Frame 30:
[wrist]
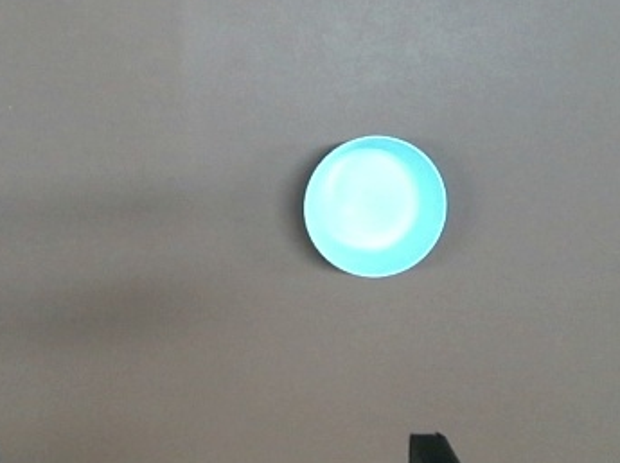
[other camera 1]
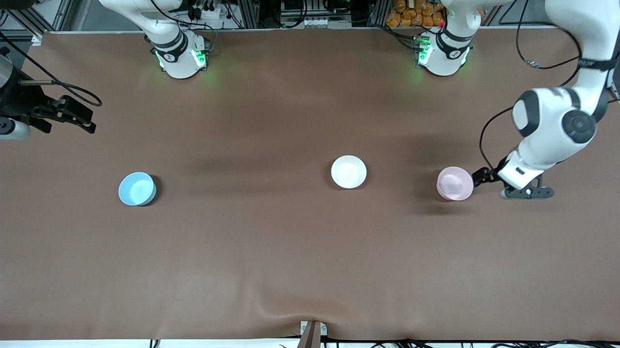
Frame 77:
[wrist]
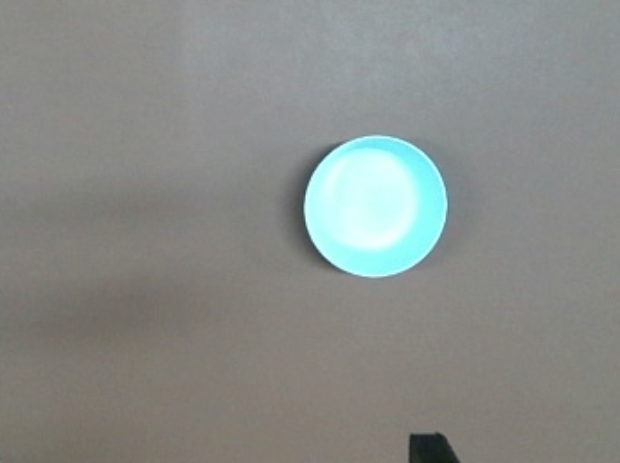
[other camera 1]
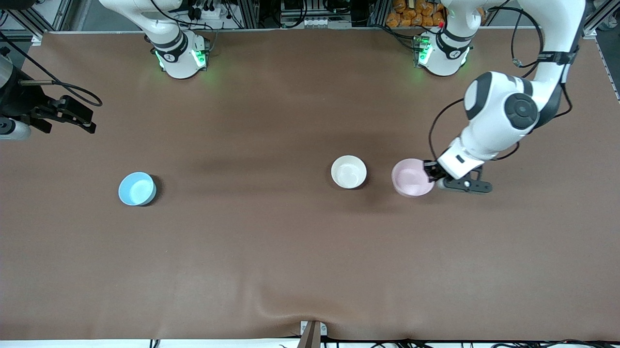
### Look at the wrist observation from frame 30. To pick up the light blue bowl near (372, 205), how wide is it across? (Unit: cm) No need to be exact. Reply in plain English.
To fit around the light blue bowl near (372, 205), the fingers should spread 13 cm.

